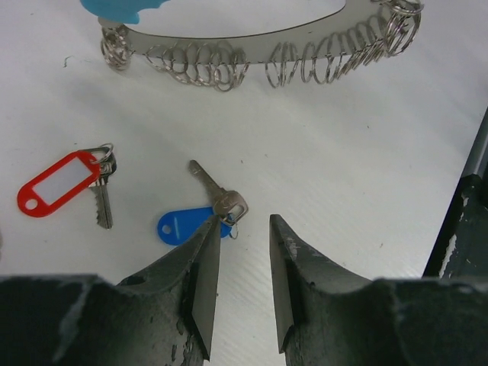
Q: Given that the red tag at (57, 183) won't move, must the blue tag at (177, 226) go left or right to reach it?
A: Left.
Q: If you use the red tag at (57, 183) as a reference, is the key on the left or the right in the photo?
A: Right.
